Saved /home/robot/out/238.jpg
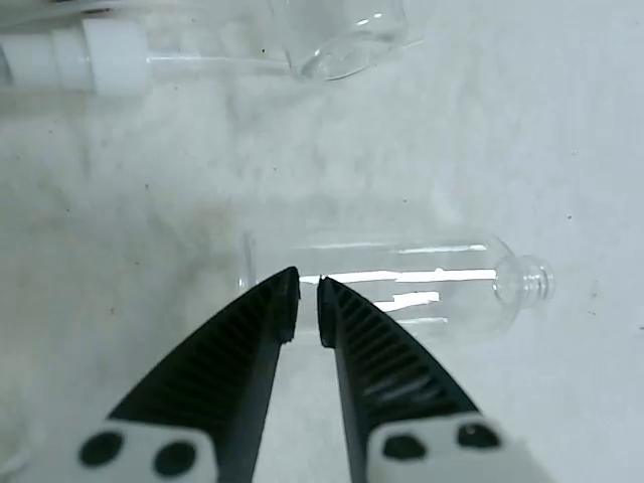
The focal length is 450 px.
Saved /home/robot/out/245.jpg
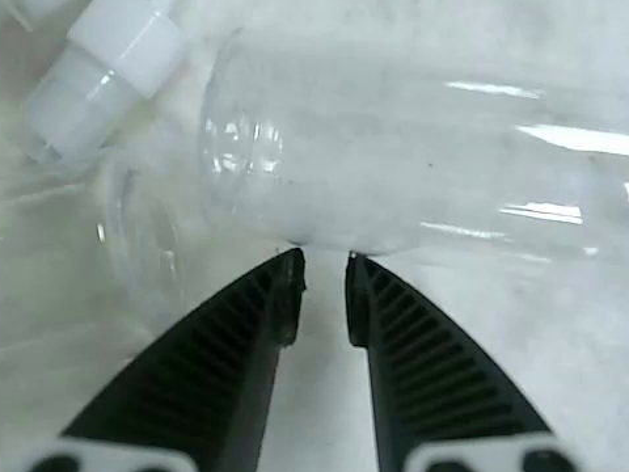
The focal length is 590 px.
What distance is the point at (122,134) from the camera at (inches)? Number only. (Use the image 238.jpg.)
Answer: 6.4
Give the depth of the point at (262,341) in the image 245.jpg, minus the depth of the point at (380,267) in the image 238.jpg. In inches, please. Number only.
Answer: -3.0
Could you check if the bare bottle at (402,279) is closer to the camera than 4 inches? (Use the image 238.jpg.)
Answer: no
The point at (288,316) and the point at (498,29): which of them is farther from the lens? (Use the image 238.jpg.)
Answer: point at (498,29)
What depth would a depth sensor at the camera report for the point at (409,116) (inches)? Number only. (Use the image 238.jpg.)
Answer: 7.6
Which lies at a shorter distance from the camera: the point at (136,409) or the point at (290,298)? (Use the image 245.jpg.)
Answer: point at (136,409)
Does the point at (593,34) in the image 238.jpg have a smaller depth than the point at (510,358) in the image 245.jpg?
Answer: no
